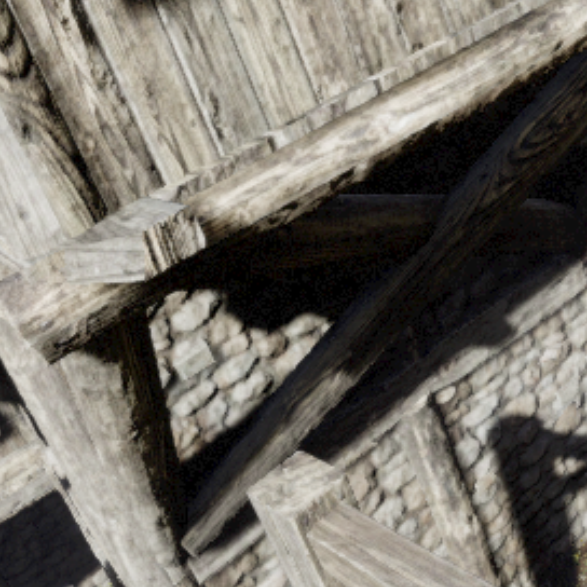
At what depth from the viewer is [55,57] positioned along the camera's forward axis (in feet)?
7.06

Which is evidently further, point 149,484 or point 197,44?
point 149,484

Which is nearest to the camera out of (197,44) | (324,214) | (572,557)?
(197,44)

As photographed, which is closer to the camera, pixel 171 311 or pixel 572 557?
pixel 171 311

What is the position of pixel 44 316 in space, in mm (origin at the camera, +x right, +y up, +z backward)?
(-796, -71, -2102)

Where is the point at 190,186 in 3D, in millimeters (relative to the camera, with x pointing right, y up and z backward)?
(-362, 367, -2339)

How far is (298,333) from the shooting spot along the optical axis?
5.40 meters

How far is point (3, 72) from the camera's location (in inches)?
79.1

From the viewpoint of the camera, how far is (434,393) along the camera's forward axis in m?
6.22

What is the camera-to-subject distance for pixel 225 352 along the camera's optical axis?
5085mm

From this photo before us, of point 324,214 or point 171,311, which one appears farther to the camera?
point 171,311

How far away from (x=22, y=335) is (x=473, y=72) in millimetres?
2085

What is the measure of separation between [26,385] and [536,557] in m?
5.41

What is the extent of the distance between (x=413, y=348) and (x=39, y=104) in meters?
4.31

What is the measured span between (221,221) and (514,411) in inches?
200

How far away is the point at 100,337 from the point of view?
246 cm

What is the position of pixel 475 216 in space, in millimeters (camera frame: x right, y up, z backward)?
(1080, 470, -4394)

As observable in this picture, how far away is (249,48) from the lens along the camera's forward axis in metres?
2.52

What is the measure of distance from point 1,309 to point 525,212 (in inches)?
172

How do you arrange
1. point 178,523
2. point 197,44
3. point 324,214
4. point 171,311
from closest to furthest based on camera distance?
1. point 197,44
2. point 324,214
3. point 178,523
4. point 171,311

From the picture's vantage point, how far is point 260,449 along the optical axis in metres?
4.57

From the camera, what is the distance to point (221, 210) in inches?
94.4

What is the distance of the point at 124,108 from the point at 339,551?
5.56 feet
